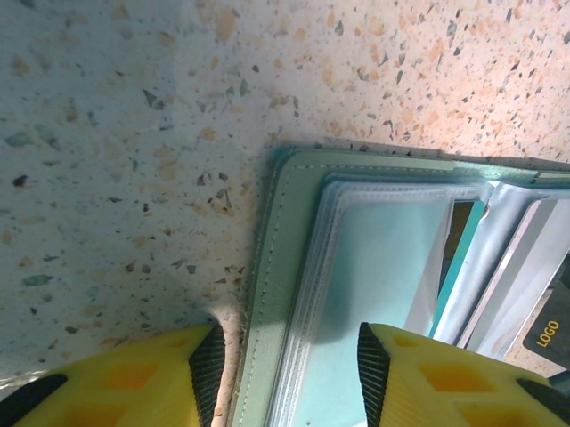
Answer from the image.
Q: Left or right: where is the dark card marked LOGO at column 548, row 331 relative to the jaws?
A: Right.
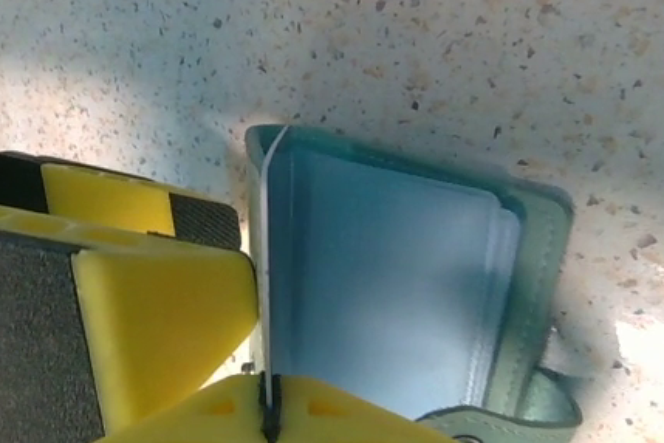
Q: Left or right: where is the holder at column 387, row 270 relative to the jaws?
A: Right.
